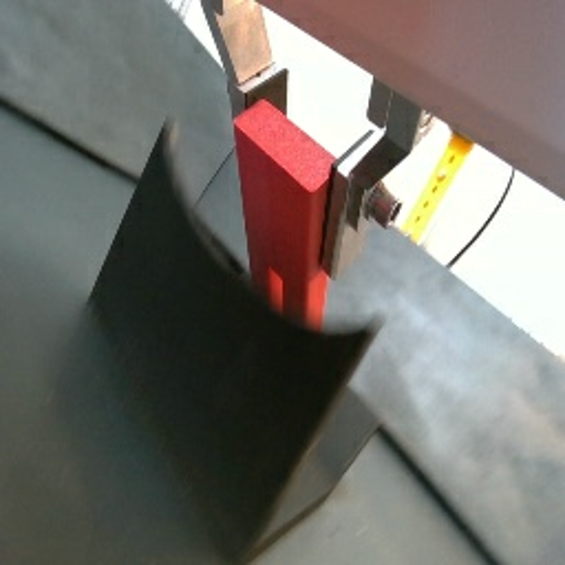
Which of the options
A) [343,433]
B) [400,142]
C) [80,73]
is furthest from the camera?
[80,73]

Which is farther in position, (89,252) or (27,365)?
(89,252)

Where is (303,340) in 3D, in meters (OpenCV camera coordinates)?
(0.009, 0.013, 0.109)

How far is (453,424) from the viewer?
309 millimetres

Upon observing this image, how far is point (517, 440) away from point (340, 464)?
22.1 cm

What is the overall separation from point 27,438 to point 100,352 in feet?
0.163

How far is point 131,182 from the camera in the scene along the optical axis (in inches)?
15.20

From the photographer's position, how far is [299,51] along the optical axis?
69.4cm

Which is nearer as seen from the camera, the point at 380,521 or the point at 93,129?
the point at 380,521

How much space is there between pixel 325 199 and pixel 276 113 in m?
0.031

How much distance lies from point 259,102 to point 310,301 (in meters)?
0.061

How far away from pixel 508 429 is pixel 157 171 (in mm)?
333

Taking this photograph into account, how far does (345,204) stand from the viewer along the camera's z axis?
0.352 feet

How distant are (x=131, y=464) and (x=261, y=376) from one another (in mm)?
48

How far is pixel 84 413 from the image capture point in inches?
4.59

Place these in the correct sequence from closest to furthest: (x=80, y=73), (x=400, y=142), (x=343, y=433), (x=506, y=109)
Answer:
(x=506, y=109) → (x=400, y=142) → (x=343, y=433) → (x=80, y=73)

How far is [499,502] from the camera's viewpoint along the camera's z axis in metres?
0.275

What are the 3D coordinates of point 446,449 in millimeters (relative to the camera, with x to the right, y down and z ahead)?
(148, 107, 297)

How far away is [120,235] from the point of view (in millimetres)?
165

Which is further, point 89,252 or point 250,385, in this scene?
point 89,252

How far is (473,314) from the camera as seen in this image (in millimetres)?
380

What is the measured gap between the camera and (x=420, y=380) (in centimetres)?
33.2

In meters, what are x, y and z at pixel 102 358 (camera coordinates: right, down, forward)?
(-0.072, 0.023, 0.143)
